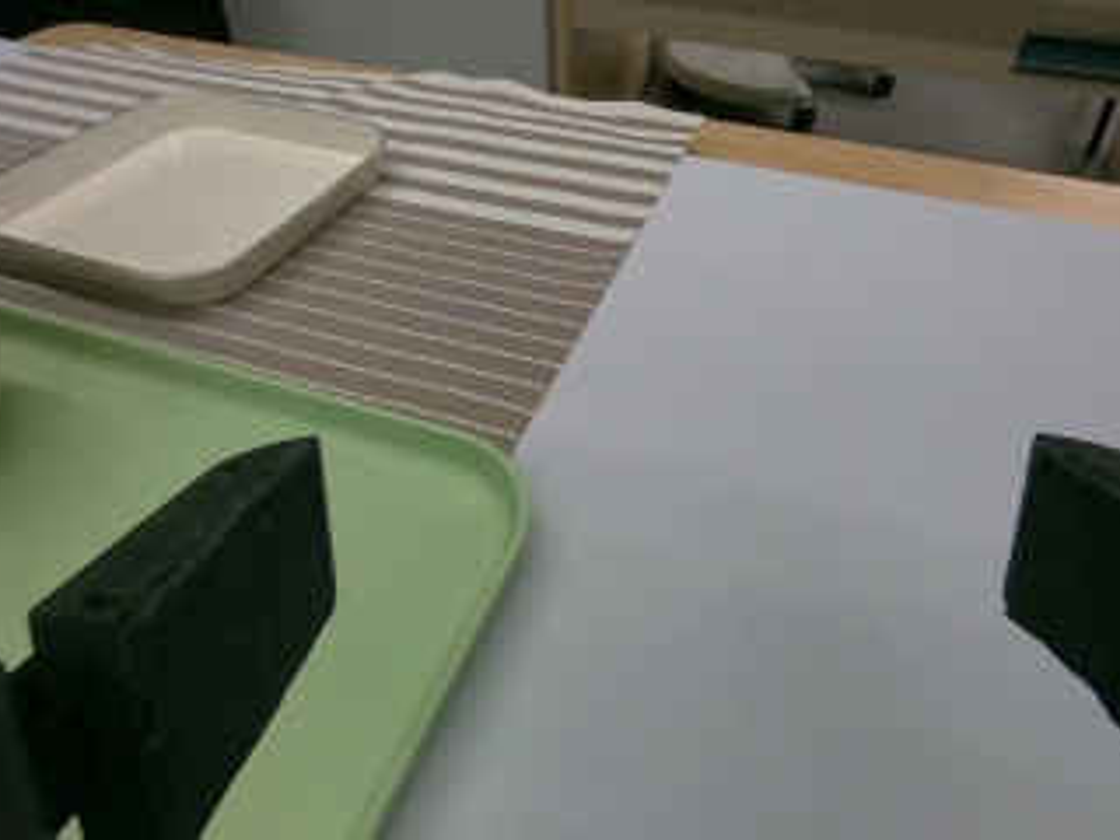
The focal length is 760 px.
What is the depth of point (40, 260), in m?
0.317
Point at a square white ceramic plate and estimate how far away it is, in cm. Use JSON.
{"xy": [166, 204], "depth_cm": 36.0}
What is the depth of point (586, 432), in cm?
26.1
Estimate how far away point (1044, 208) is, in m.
0.409
